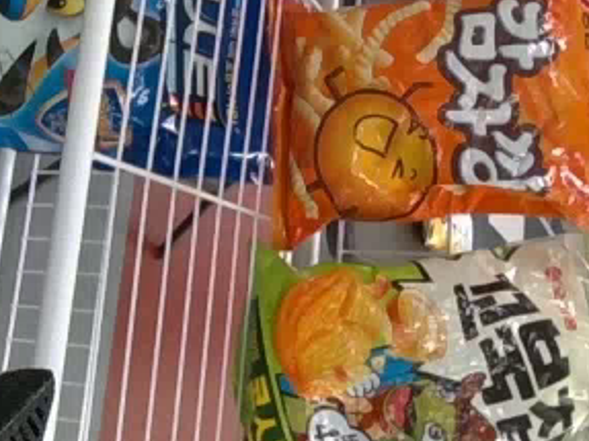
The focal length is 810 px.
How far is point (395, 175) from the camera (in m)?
0.464
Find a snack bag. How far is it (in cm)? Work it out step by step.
Pixel: (425, 107)
Opposite edges: (449, 0), (456, 211)
Span in the image = √((456 − 449)² + (211 − 0)²) = 211 px
Actual span ≈ 13.1 cm
Depth = focal length × actual span / span in the image = 810 × 13.1 / 211 = 50.3 cm
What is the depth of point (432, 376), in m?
0.445
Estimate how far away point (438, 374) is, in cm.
44.6
